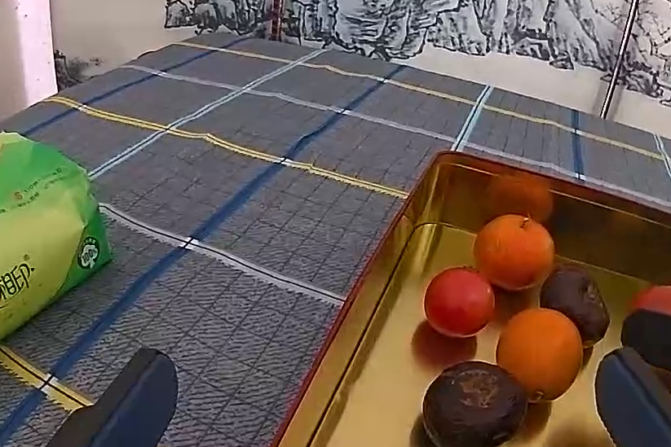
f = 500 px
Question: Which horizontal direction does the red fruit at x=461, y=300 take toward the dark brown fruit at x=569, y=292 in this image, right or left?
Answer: right

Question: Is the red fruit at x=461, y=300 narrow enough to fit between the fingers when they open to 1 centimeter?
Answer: no

